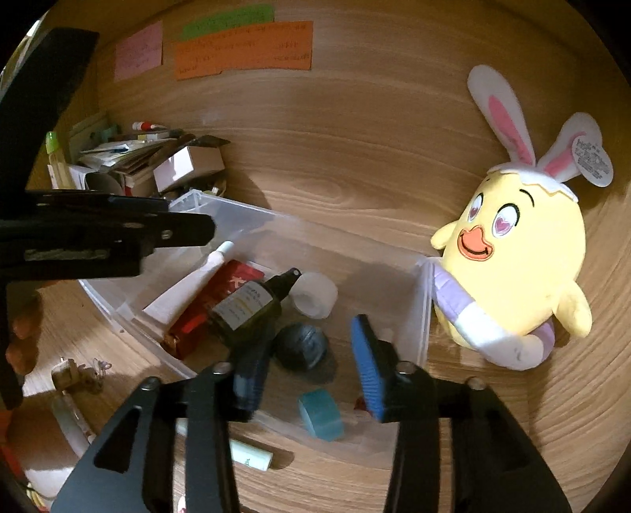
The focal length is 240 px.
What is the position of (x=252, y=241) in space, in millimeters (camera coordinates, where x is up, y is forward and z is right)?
(22, 254, -62)

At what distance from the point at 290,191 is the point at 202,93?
194 millimetres

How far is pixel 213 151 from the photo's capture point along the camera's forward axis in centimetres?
28.9

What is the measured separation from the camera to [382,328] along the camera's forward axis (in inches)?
8.60

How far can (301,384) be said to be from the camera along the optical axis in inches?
6.97

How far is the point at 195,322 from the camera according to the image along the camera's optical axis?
0.597 ft

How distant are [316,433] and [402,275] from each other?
14.7 cm

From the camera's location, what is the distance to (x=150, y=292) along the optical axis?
0.702 ft

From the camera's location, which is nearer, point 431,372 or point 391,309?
point 431,372

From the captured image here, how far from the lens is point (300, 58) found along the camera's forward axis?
7.88 inches

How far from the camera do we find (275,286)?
7.93 inches

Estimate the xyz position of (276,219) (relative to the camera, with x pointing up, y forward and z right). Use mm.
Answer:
(40, 220, -32)

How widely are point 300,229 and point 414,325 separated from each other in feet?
0.413

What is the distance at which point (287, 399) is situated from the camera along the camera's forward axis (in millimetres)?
167

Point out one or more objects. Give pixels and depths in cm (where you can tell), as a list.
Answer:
- white tube [189, 281]: 20.9 cm
- clear plastic bin [252, 214]
- white tape roll [316, 293]: 20.5 cm
- pale tube [249, 454]: 12.1 cm
- yellow bunny-eared plush [517, 260]: 12.8 cm
- red packet [209, 293]: 21.8 cm

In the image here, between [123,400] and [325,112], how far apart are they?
1.159ft

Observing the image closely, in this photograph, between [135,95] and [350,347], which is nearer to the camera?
[350,347]

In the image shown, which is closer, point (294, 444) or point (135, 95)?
point (294, 444)
